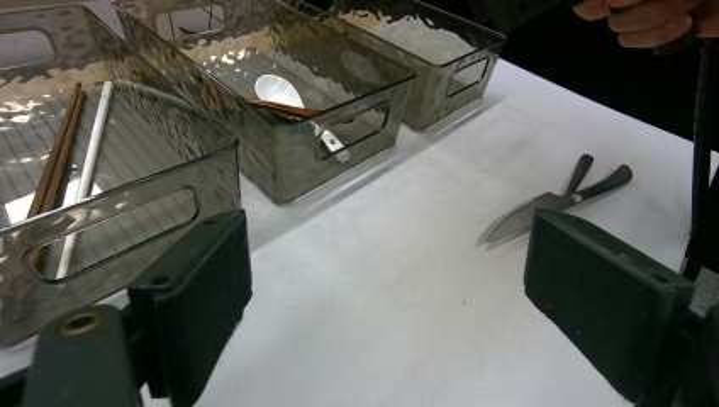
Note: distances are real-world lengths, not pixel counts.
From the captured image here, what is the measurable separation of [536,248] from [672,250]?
1.117 feet

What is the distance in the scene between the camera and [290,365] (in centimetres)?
21.2

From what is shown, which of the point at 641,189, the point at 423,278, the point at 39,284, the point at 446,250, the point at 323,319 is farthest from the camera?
the point at 641,189

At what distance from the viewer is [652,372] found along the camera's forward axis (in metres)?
0.063

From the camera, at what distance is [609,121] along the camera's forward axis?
1.621 ft

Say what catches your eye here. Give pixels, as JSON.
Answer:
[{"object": "blade", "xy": [529, 212]}]

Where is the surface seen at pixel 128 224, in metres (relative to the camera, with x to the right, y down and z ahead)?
(-0.164, 0.015, 0.259)

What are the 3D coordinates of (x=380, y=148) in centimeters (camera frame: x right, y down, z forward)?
(2.1, -5.3, 35.5)

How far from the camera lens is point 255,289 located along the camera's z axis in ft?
0.794

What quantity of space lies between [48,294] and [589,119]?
0.577 meters

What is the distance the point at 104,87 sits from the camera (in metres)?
0.366

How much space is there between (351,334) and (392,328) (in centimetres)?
2.7

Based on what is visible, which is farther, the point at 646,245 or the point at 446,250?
the point at 646,245

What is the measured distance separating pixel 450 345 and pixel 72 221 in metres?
0.221

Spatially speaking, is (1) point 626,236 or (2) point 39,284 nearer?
(2) point 39,284

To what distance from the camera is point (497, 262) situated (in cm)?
28.9

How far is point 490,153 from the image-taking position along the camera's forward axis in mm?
396

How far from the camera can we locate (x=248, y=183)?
309 mm
